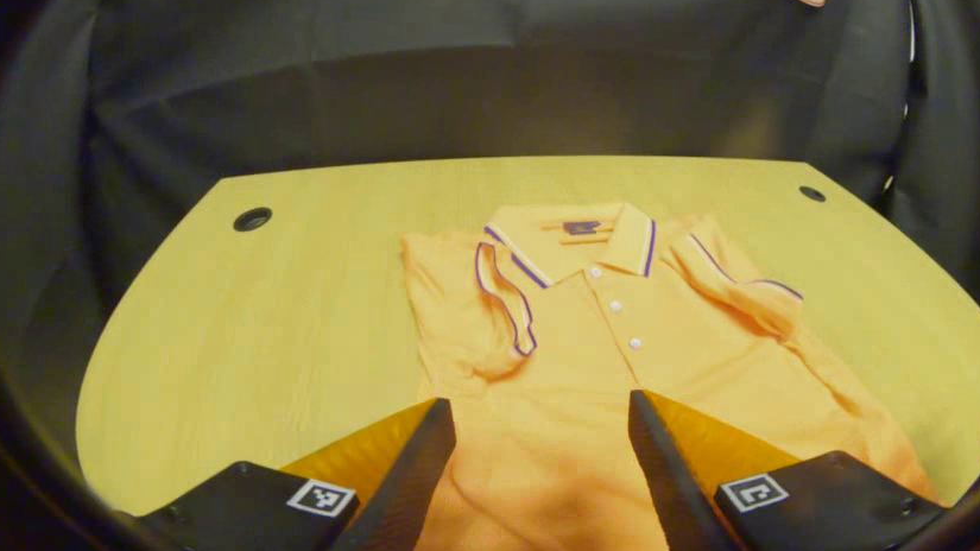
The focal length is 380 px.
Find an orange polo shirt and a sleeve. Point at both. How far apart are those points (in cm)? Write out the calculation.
Orange polo shirt: at (573, 312), depth ≈ 30.6 cm
Sleeve: at (462, 297), depth ≈ 30.1 cm
Gap across the image ≈ 9.2 cm
Depth gap = 30.6 − 30.1 = 0.5 cm
Straight-line distance = √(gap across the image² + depth gap²) = √(9.2² + 0.5²) = 9.2 cm
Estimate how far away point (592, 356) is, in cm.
26.8
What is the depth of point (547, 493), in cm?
17.0
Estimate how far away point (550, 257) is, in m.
0.361
